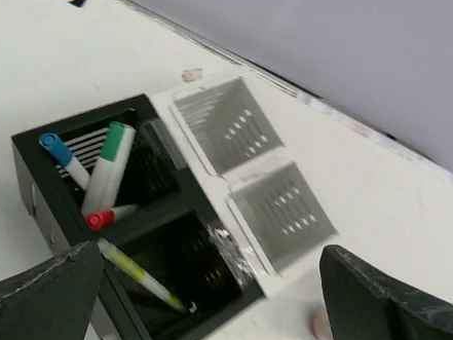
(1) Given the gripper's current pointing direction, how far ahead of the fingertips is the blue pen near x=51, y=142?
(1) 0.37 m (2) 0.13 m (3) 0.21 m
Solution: 2
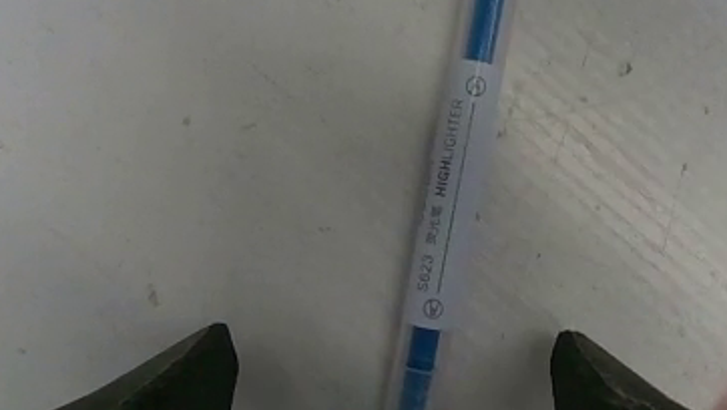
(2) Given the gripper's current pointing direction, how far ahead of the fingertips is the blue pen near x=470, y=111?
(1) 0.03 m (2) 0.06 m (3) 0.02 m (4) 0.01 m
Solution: 1
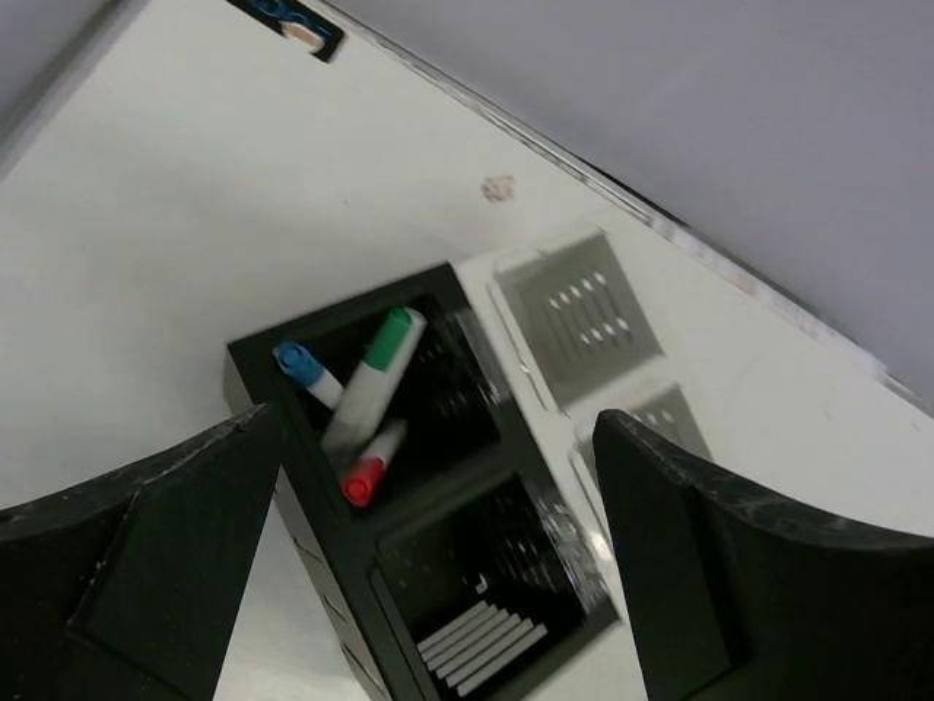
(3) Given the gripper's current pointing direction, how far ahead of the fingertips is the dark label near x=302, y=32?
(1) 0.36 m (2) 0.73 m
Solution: 1
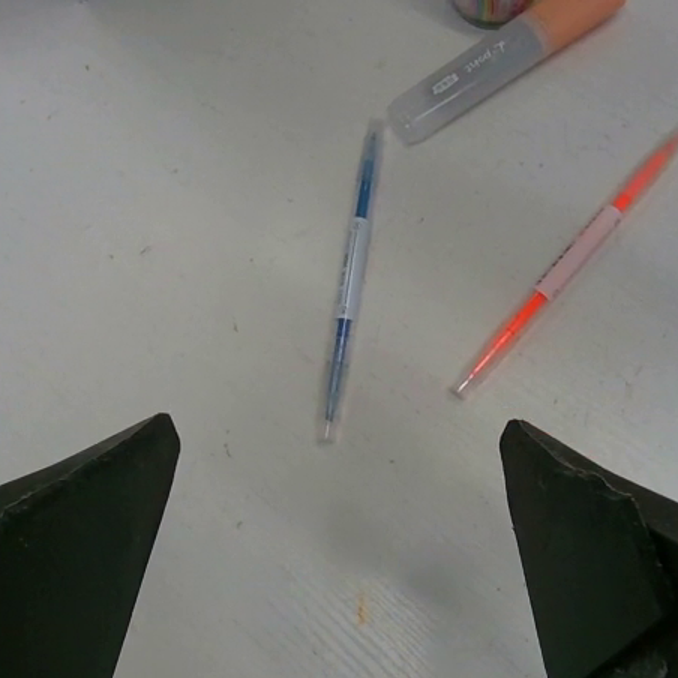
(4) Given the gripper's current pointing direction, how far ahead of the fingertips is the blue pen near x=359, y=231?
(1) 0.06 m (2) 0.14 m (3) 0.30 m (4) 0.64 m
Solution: 2
